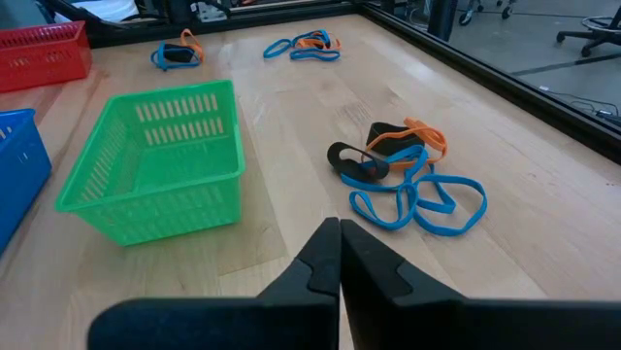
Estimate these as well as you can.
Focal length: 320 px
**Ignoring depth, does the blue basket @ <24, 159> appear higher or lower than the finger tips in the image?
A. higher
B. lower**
A

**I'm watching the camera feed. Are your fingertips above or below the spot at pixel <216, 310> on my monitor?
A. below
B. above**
B

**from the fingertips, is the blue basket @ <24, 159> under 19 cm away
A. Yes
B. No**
B

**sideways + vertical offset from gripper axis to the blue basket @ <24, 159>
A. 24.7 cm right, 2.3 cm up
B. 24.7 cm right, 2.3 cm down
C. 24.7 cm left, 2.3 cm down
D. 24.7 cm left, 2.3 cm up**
C

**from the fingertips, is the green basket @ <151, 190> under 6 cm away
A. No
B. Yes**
A

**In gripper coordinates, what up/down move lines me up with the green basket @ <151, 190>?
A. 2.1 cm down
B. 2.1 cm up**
A

